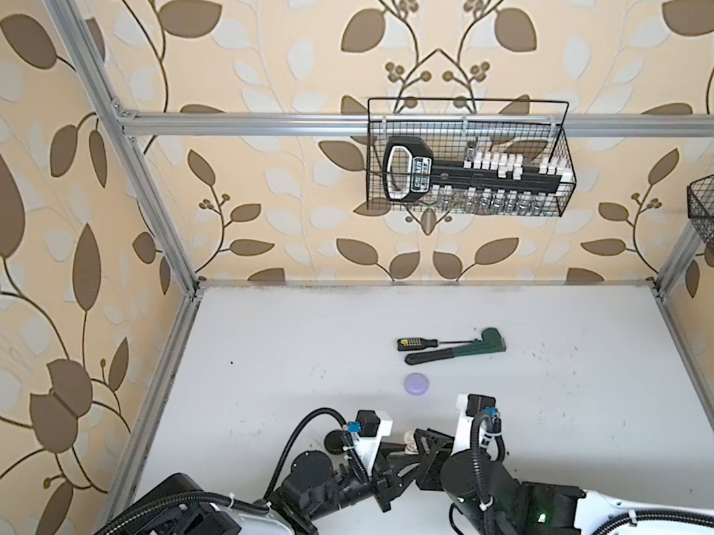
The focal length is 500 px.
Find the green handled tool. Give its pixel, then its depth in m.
(425, 350), 1.091 m
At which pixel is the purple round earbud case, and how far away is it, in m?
(416, 383), 1.040 m
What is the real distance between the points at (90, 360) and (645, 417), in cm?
105.6
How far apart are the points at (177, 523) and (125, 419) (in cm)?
59.2
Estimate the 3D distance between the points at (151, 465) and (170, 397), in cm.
14.8
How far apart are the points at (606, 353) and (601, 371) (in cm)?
5.2
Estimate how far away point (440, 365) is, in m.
1.080
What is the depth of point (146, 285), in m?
1.111
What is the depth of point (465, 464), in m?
0.568
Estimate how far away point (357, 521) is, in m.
0.873
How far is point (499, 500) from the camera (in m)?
0.535
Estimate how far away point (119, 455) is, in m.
0.989
